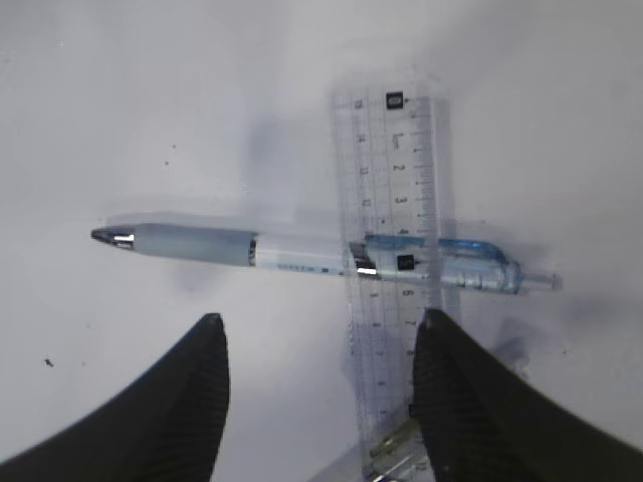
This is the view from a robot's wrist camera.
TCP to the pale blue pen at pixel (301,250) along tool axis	4 centimetres
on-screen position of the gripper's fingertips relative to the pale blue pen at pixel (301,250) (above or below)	below
